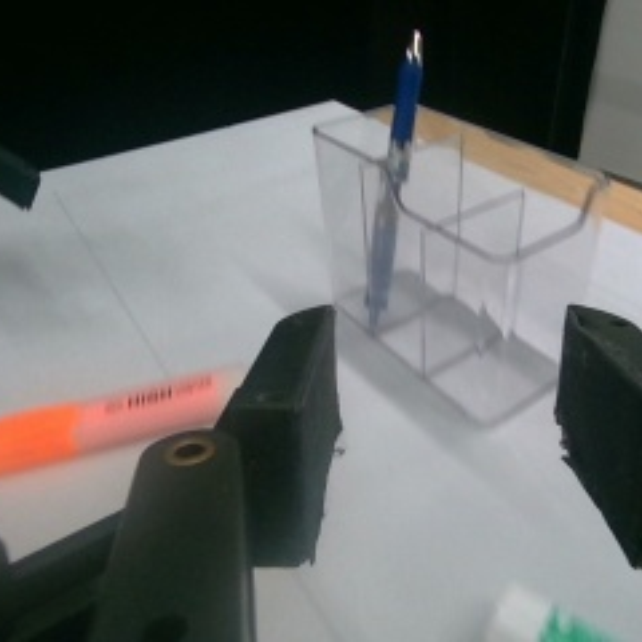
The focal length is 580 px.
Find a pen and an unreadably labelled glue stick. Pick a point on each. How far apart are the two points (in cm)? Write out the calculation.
Pen: pixel (383, 228), depth ≈ 25.3 cm
Unreadably labelled glue stick: pixel (41, 434), depth ≈ 24.1 cm
Difference across the image ≈ 16.7 cm
Depth difference = 25.3 − 24.1 = 1.2 cm
Distance = √(difference across the image² + depth difference²) = √(16.7² + 1.2²) = 16.7 cm
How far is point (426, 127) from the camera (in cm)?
29.3
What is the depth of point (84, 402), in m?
0.26
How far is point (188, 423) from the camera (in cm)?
25.4
